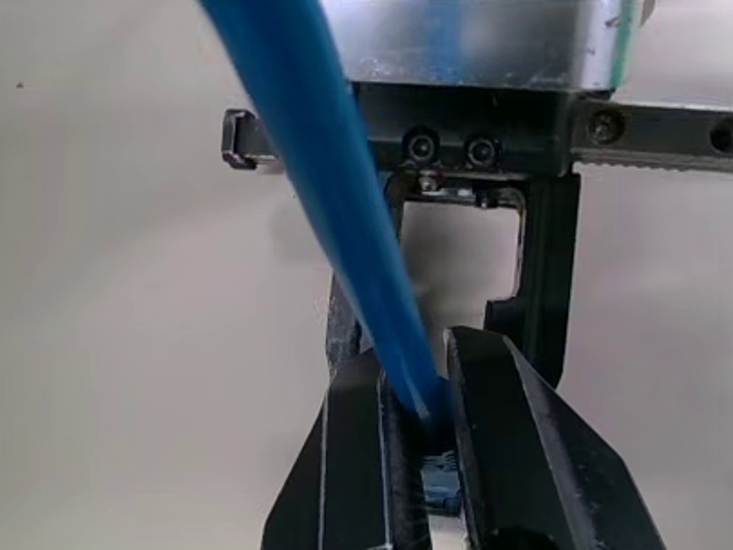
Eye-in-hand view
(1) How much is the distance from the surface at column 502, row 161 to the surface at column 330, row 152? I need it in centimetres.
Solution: 6.8 centimetres or so.
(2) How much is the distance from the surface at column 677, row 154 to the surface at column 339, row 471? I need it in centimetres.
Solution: 9.1 centimetres or so.
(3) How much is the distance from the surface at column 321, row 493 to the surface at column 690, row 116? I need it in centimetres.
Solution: 9.8 centimetres or so.
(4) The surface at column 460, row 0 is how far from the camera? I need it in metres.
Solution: The depth is 0.091 metres.
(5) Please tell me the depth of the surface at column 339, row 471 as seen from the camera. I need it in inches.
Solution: Depth: 2.8 inches.
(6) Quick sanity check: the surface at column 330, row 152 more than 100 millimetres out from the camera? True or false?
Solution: false
